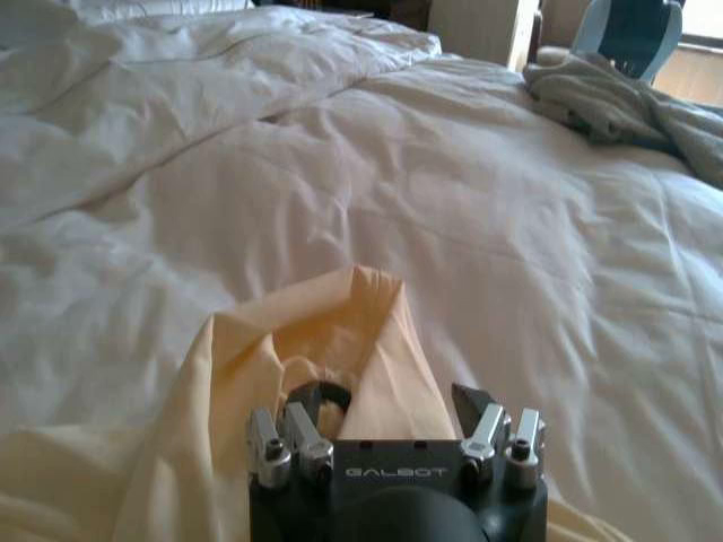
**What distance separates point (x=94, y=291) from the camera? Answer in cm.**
33.0

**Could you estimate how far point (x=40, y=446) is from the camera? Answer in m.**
0.221

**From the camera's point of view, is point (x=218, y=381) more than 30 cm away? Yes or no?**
no

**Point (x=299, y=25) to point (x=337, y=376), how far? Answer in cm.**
94.9

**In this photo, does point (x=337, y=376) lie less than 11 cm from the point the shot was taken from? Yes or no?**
no

